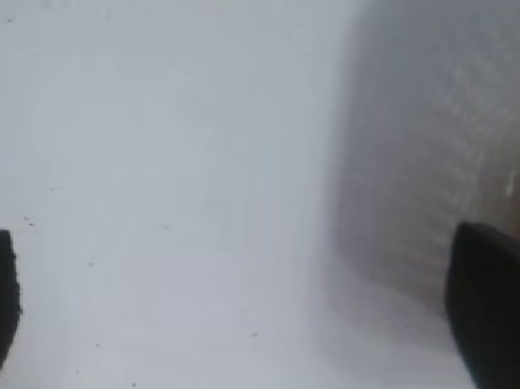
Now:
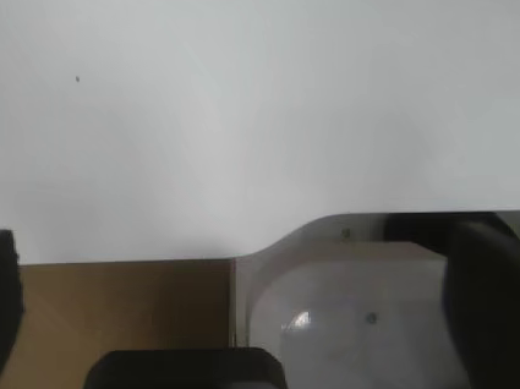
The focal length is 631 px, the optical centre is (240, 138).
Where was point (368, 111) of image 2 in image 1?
out of view
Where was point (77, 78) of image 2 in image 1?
out of view
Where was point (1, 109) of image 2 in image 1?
out of view
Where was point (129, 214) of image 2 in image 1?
out of view
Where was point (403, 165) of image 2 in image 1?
out of view
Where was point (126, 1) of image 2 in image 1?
out of view
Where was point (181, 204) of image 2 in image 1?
out of view
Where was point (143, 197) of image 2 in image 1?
out of view
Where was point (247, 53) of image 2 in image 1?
out of view
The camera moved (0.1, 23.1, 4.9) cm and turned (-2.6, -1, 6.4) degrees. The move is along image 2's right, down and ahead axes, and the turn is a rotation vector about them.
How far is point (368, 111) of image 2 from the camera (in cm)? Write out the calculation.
Same point in image 1: out of view, so can't triangulate
Depth by eye ~ 31.3 cm
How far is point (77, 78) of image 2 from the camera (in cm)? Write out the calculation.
Same point in image 1: out of view, so can't triangulate
Depth by eye ~ 29.8 cm
